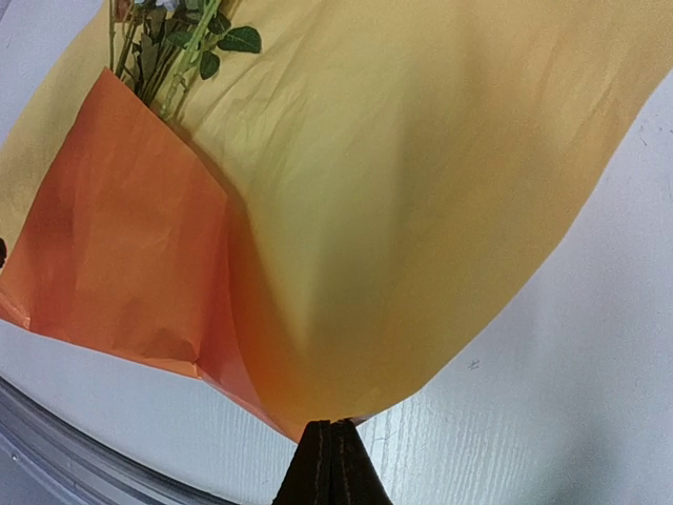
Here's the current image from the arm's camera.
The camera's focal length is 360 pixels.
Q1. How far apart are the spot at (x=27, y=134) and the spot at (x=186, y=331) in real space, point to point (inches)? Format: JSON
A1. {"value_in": 13.6}

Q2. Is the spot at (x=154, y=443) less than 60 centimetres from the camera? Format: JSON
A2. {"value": true}

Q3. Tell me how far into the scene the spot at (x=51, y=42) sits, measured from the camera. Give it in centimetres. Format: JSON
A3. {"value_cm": 33.5}

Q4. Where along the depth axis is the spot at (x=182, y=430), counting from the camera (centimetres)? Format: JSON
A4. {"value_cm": 22.8}

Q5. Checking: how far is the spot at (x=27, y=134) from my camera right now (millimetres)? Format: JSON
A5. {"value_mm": 317}

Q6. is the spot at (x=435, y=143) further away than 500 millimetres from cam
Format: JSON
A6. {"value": false}

